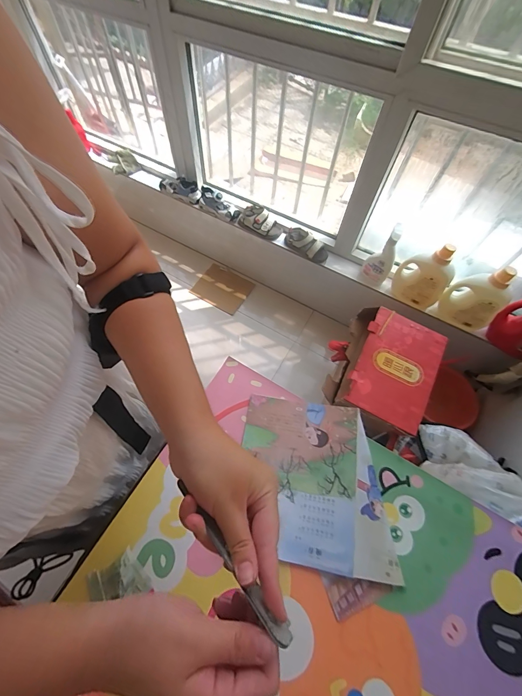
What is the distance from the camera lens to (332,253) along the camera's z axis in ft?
4.471

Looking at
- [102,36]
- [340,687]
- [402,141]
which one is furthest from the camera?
[102,36]

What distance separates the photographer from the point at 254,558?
0.845ft

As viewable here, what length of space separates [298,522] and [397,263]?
115.0cm

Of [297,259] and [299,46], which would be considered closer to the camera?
[299,46]

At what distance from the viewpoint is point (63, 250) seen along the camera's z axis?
226 millimetres

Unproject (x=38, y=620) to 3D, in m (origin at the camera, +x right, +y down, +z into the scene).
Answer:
(-0.158, 0.189, 0.237)

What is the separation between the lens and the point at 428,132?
2.860ft

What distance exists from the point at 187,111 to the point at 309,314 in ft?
3.333

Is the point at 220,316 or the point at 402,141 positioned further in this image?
the point at 220,316

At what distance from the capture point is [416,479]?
0.499 m

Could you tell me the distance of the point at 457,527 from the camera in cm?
48.0

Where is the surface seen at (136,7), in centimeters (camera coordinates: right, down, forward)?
(-40.1, -109.5, 90.2)

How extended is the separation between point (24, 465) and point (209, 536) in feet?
0.523

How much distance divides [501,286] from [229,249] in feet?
4.148

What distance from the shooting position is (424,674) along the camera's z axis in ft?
1.371

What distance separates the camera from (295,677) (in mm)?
406

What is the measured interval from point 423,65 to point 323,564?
1055mm

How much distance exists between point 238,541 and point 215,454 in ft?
0.214

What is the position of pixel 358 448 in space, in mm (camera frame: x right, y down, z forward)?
(139, 140, 485)

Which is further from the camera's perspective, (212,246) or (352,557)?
(212,246)

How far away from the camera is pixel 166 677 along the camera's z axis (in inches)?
8.49

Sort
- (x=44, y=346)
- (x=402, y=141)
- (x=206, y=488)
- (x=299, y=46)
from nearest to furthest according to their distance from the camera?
(x=44, y=346) → (x=206, y=488) → (x=299, y=46) → (x=402, y=141)
